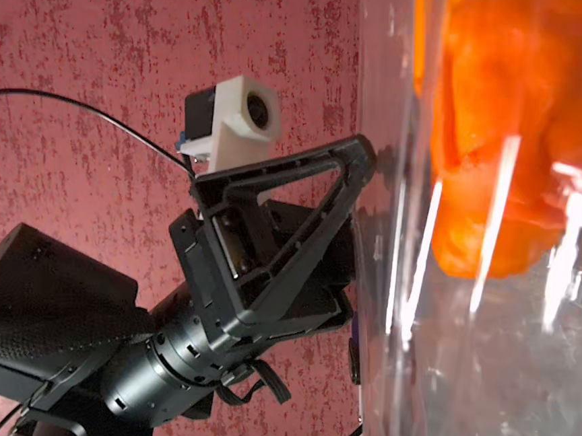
Pixel [25, 50] and pixel [226, 264]: which is further from the camera? Answer: pixel [25, 50]
What's the depth of pixel [220, 234] in this frame (cm)? Digits only. Answer: 21.6
Of the two, pixel [66, 75] and pixel [38, 300], which one is farther back? Answer: pixel [66, 75]
For this image, determine the depth of pixel [234, 9]. In cm, please. Digits only. Answer: 65.3
At what distance from the camera does pixel [60, 36] appear (cm)? Digits only. Answer: 64.5
What's the spatial distance between pixel [38, 300] and pixel [25, 50] (cm)? Digits only. Answer: 48.2
